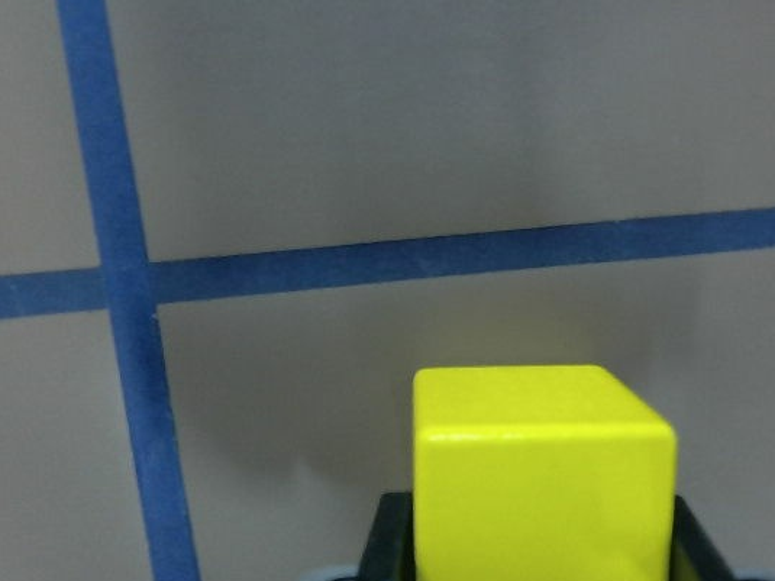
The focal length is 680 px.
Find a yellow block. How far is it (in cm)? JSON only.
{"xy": [543, 464], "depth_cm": 12.7}
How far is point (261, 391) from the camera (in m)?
0.169
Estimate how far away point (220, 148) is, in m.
0.159
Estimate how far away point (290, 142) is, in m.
0.160
